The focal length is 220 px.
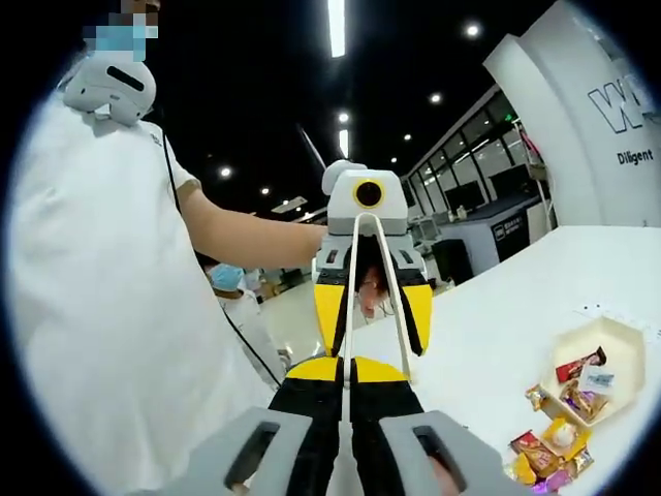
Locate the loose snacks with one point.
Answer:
[541,455]

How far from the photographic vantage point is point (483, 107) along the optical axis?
2345 mm

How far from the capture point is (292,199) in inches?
202.86

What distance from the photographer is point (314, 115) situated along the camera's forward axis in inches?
104.06

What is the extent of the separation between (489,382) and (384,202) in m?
0.337

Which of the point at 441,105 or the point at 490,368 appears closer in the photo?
the point at 490,368

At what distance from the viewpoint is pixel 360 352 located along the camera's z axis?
556mm

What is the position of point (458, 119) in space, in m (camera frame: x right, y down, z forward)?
(2.141, -2.571, 3.040)

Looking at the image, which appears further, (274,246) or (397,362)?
(397,362)

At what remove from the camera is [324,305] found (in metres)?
0.130

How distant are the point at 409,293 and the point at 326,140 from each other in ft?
12.551

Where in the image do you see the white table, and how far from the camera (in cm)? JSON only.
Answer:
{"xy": [496, 320], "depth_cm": 40.6}

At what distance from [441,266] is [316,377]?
2938mm

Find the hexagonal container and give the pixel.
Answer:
(620, 346)

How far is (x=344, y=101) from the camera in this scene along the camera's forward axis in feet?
8.236

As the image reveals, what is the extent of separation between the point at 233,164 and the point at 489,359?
3.911m

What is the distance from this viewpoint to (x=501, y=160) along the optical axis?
8.569 ft

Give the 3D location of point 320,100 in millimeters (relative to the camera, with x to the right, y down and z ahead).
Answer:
(-299, -2114, 2379)

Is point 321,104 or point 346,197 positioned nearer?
point 346,197

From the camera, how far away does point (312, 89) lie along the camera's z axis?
2.117 m
